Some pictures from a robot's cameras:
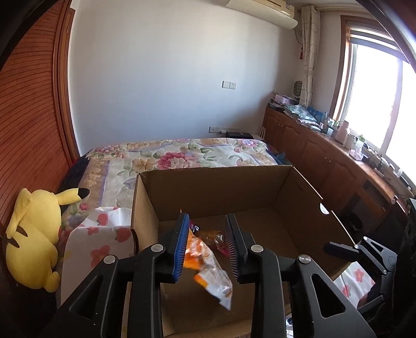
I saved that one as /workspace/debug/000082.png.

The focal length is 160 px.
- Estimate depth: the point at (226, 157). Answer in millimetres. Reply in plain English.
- I'd say 1002mm.
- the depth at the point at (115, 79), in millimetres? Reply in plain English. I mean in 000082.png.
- Approximately 1191mm.
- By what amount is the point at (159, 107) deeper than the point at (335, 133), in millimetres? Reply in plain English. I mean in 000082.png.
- 425mm behind.
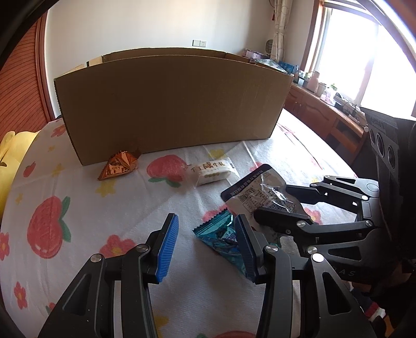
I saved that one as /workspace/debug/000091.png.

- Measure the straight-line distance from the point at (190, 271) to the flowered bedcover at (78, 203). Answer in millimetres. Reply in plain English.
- ~121mm
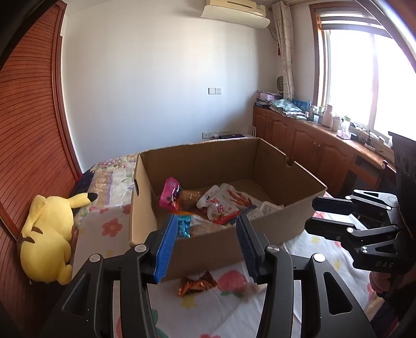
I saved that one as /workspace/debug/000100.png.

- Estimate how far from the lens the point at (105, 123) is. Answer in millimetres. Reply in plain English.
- I'd estimate 1443mm.
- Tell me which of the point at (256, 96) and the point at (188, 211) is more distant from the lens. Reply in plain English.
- The point at (256, 96) is more distant.
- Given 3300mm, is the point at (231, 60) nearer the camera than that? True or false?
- true
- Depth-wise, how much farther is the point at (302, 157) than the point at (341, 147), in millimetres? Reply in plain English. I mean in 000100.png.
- My estimate is 441mm.
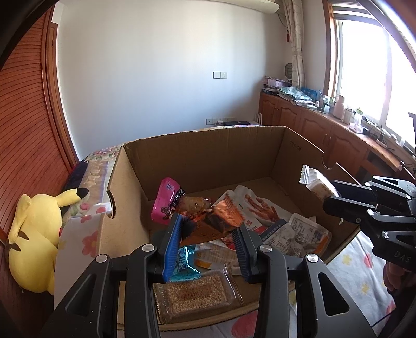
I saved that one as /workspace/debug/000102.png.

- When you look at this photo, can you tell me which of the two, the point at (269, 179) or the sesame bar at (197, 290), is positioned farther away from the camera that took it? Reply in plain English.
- The point at (269, 179) is more distant.
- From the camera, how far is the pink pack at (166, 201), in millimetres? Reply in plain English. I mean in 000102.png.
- Around 216mm.
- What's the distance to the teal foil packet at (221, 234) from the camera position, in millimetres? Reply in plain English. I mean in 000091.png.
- Close to 119mm.
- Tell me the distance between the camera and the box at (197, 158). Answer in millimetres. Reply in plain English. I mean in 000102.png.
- I'd estimate 247mm.
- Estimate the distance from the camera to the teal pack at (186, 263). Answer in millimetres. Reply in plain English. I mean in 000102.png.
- It's 160mm away.
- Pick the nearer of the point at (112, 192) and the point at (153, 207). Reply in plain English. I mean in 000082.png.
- The nearer one is the point at (153, 207).
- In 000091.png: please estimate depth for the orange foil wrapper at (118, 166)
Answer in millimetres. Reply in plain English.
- 142mm from the camera.
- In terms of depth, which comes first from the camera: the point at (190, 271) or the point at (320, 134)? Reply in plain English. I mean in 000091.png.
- Closer: the point at (190, 271)
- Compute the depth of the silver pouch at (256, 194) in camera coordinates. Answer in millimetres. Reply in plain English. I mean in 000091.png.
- 142mm.
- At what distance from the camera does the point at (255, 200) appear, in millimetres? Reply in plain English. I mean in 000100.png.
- Roughly 324mm.
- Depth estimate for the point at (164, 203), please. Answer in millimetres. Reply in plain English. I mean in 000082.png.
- The point at (164, 203) sits about 273mm away.
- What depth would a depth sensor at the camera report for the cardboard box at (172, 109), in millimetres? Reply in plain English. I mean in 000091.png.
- Somewhere near 147mm.
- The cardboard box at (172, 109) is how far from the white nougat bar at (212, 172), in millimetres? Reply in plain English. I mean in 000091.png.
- My estimate is 75mm.
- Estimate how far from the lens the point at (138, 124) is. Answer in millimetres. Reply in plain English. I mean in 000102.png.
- Looks like 1540mm.
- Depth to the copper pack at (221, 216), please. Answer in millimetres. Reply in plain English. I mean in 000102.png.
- Depth: 102mm.
